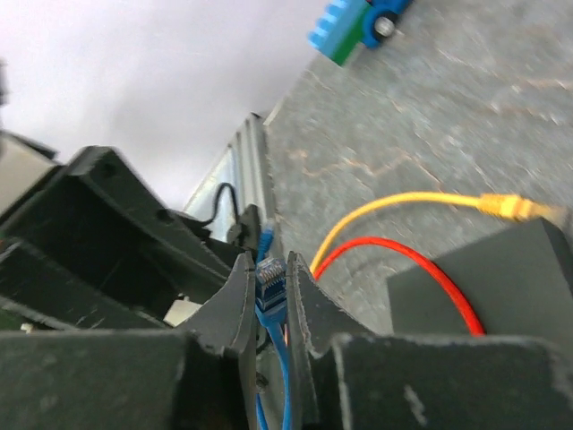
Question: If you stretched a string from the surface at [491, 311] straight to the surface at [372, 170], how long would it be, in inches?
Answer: 7.1 inches

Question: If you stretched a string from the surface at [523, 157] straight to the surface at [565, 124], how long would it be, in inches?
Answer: 1.0 inches

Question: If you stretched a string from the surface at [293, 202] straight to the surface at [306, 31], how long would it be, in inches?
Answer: 11.2 inches

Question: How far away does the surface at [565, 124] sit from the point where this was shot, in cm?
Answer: Roughly 22.4 centimetres from the viewpoint.

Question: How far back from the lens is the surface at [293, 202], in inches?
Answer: That's 17.6 inches.

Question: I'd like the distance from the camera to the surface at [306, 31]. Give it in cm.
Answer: 56.9 centimetres.

